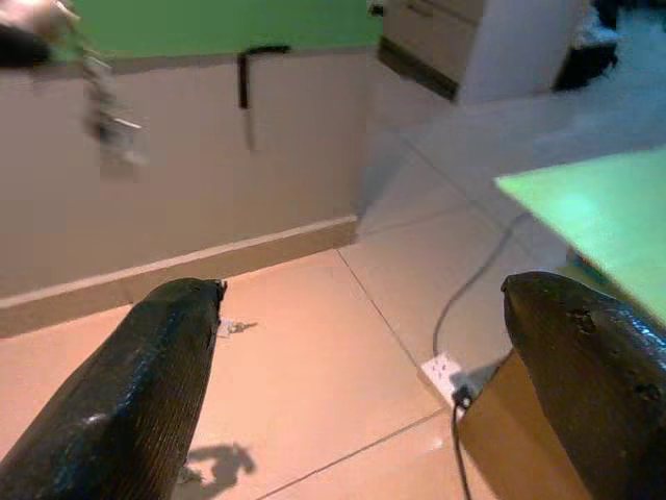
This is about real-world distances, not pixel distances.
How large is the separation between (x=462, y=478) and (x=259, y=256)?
2.135 feet

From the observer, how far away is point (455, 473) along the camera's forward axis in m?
0.790

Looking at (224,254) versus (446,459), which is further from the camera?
(224,254)

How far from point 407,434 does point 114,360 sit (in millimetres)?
864

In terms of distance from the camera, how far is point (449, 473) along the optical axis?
789 mm

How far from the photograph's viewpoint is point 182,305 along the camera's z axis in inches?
3.04

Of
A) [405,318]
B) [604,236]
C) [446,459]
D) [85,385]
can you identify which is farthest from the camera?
[405,318]

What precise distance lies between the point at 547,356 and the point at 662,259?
0.447 metres

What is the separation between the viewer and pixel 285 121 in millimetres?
868

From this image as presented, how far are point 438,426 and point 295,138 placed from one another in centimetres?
66.5

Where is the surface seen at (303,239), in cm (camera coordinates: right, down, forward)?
(-7.8, -1.3, 107.5)

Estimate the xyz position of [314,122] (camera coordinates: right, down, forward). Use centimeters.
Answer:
(-4.0, -25.9, 89.5)

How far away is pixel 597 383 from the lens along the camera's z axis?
0.221 feet

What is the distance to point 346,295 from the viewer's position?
1041 mm

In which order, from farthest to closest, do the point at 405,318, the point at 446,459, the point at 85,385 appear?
the point at 405,318 > the point at 446,459 > the point at 85,385

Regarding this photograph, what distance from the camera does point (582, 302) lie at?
7.5 centimetres

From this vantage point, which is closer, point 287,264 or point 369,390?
point 369,390

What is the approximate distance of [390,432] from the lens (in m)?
0.828

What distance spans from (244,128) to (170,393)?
0.831 meters

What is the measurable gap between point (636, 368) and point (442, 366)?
903 millimetres

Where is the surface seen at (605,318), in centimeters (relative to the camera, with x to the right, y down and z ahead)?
(4.6, 1.2, 7.0)

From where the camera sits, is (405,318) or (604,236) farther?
(405,318)

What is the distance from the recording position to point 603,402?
6.6cm
